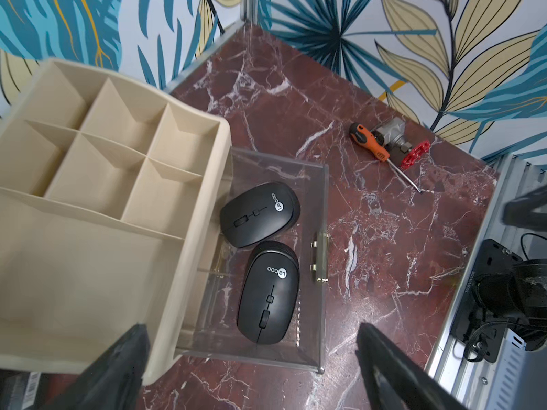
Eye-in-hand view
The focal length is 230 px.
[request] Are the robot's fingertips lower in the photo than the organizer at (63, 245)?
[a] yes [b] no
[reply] a
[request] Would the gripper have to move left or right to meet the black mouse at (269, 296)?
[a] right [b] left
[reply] a
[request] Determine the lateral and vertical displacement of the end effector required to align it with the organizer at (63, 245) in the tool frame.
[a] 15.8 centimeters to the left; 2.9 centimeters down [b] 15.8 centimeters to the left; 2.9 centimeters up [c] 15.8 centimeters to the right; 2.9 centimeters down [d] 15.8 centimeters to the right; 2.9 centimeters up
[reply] a
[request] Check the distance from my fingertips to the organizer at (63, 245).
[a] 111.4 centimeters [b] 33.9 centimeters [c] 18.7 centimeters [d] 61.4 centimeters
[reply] c
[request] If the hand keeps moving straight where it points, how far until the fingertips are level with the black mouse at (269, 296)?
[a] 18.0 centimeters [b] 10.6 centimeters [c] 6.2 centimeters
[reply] b
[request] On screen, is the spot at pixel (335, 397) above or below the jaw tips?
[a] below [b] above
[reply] a
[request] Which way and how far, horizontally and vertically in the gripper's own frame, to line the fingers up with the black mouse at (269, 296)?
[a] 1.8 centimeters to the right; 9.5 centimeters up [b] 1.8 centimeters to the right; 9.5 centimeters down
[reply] b
